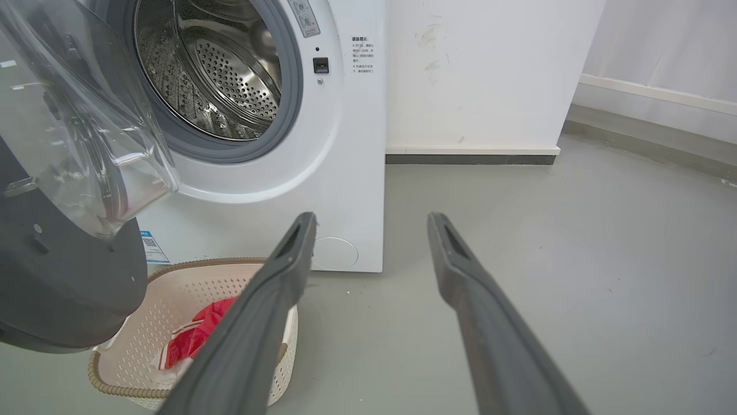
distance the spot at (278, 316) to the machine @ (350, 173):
0.448 meters.
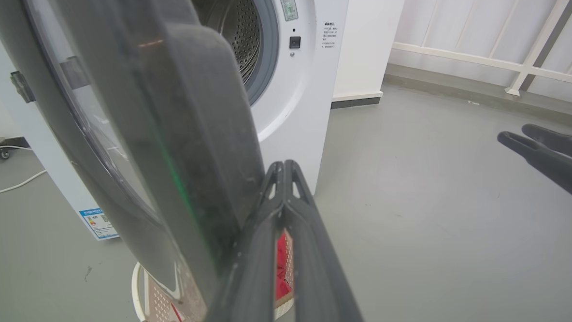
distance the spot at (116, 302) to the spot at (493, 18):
2.309 meters.
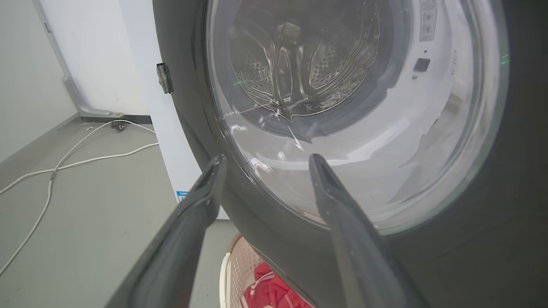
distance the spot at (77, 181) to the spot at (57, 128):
0.401 meters.
